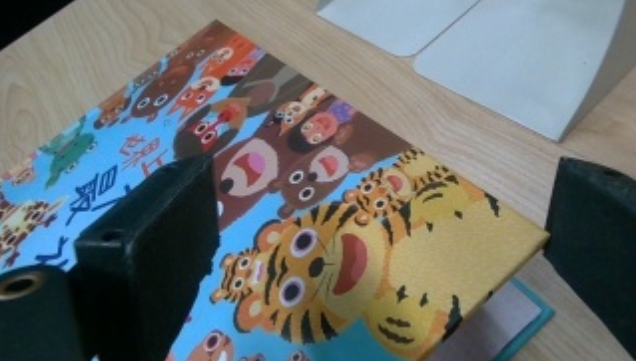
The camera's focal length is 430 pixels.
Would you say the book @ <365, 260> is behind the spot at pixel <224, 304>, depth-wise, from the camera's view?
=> Nope
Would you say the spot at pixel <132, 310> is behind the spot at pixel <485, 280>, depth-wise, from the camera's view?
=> Nope
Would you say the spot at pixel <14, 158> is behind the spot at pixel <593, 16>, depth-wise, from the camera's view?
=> Yep
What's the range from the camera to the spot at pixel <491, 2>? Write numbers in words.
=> Twenty-two centimetres
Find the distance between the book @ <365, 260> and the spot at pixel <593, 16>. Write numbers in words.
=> Sixteen centimetres
